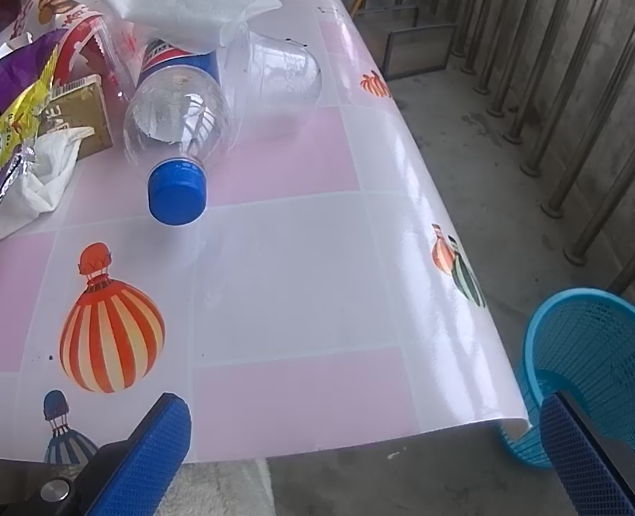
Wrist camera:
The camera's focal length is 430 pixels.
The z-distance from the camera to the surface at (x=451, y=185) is nine hundred sixty-eight millimetres.
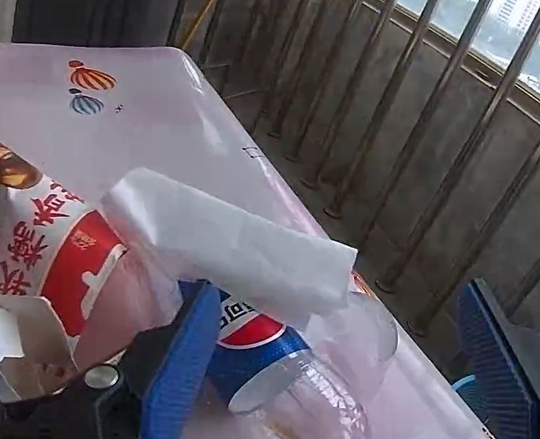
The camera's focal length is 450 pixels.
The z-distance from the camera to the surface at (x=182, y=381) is ninety-two millimetres.
